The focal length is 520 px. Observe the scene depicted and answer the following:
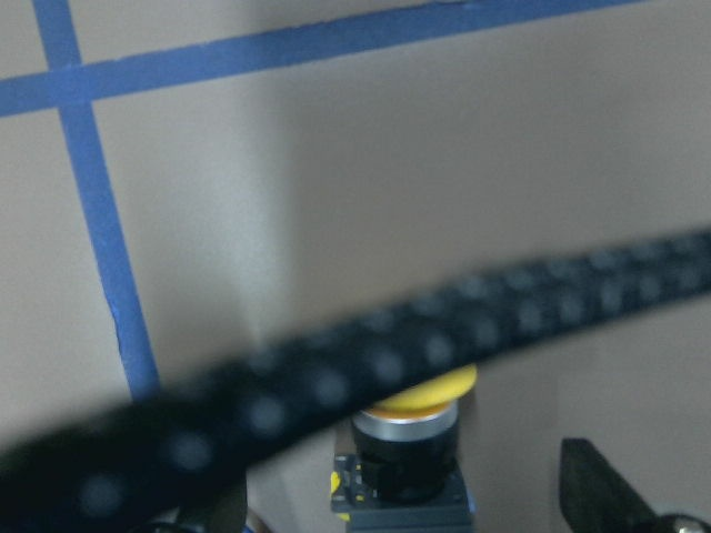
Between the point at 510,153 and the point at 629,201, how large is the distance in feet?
0.12

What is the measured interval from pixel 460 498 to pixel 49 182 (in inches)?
5.74

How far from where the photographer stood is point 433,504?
0.442 feet

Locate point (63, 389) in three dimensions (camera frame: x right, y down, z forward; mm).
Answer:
(-92, 38, 161)

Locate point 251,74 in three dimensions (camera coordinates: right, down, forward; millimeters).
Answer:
(-30, -55, 145)

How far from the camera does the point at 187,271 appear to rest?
0.15 meters

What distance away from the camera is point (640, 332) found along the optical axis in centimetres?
15.8

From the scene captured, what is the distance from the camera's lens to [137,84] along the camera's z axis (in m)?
0.15

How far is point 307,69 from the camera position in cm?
14.5

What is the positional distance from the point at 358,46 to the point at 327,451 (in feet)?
0.40

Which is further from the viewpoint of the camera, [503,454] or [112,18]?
[503,454]

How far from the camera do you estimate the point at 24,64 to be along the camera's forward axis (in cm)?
14.5

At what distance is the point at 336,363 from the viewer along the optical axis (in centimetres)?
15.1

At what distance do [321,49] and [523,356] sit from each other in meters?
0.11

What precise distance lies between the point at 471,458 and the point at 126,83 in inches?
6.03

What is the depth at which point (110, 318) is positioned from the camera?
15.7 centimetres

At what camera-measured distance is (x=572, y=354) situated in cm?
15.9

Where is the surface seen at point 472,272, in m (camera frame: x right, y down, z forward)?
(0.034, 0.001, 0.155)

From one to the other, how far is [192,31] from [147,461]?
115mm
